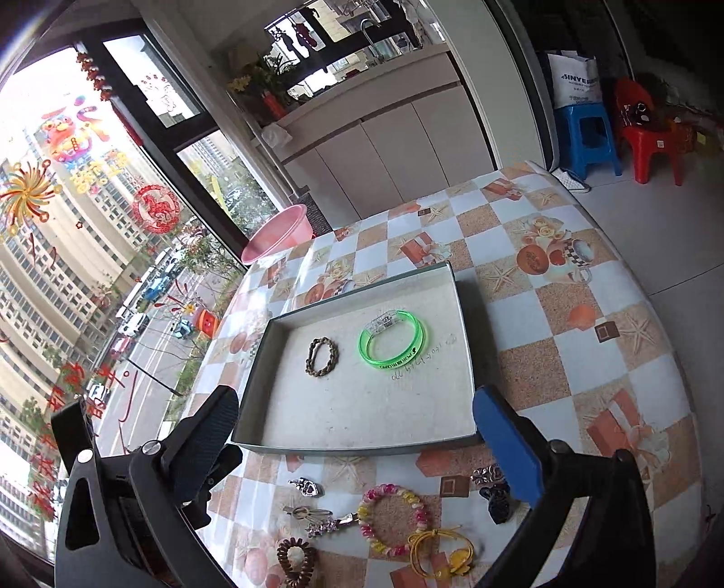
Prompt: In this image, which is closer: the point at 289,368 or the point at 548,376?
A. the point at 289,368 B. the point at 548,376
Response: B

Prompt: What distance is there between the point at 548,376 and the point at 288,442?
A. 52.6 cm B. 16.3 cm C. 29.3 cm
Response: C

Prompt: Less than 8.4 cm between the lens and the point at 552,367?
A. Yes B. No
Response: B

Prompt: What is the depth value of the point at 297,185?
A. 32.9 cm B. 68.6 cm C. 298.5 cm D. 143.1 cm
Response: D

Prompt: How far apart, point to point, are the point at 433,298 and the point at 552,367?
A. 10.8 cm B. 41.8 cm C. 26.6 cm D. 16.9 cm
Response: D

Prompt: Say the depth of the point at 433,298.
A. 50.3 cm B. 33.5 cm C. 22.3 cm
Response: B

